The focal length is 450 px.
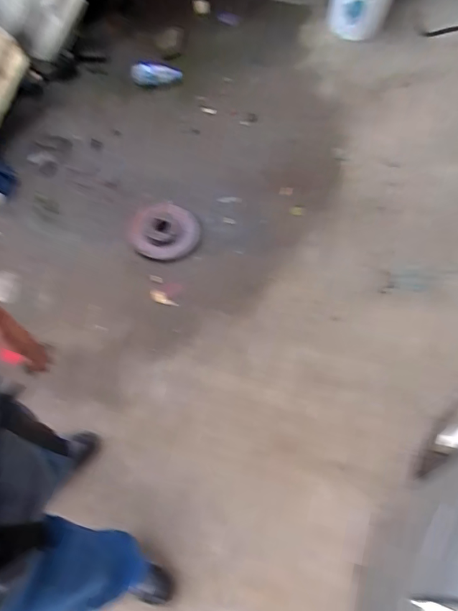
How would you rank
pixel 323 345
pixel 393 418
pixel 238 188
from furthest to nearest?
pixel 238 188 → pixel 323 345 → pixel 393 418

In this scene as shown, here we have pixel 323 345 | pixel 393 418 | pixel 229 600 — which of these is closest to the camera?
pixel 229 600

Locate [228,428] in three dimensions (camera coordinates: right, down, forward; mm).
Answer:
(-2, 413, 1455)

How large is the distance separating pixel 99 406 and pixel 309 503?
2.455 ft

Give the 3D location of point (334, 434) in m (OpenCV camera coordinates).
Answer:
(0.338, 0.419, 1.420)

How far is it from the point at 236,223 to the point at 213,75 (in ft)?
2.63

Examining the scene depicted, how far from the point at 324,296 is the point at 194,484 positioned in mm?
829

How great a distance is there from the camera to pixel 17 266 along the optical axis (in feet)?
5.49

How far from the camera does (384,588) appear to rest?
1.20m

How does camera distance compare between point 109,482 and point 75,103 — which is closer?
point 109,482

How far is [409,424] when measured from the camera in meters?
1.40

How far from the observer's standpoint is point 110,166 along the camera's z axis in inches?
76.50

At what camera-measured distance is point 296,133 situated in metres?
2.15

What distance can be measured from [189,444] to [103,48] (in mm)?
1904

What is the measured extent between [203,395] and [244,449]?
0.23 m

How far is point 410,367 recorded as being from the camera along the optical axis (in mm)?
1510

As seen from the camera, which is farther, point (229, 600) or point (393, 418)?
point (393, 418)

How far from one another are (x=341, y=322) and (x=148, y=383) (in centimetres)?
72.2

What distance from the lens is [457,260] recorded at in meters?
1.80

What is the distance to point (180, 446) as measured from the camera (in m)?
1.41

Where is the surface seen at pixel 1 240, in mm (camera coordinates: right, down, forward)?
(-877, -243, 1723)

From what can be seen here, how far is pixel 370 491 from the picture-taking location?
134.2 centimetres
